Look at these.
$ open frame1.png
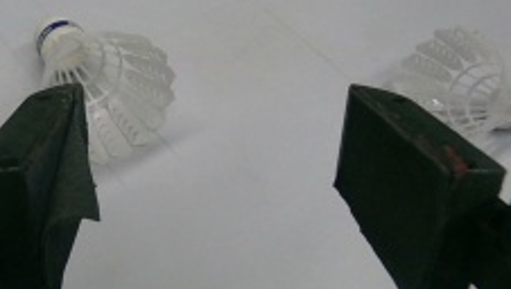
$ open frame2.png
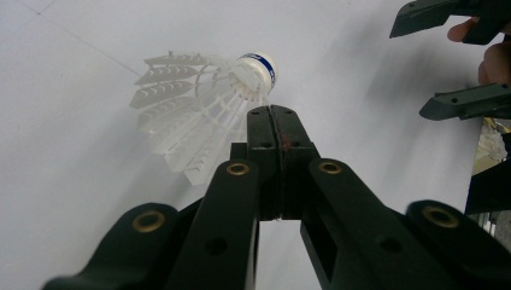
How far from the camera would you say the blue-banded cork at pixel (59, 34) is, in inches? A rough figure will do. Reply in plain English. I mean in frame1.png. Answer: The distance from the camera to the blue-banded cork at pixel (59, 34) is 9 in.
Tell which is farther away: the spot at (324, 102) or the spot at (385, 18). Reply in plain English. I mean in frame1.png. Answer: Of the two, the spot at (324, 102) and the spot at (385, 18), the farther is the spot at (385, 18).
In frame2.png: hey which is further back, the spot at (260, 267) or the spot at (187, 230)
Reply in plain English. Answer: Comparing the spot at (187, 230) and the spot at (260, 267), the more distant object is the spot at (260, 267).
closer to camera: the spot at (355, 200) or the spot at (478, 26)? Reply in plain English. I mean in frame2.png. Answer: Out of the spot at (355, 200) and the spot at (478, 26), closest to the camera is the spot at (355, 200).
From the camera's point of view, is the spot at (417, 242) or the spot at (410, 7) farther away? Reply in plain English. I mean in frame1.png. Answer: Of the spot at (410, 7) and the spot at (417, 242), the one with the larger depth is the spot at (410, 7).
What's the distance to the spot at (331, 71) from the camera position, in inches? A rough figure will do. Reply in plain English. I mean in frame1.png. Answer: Looking through the camera, the spot at (331, 71) is about 12 in away.
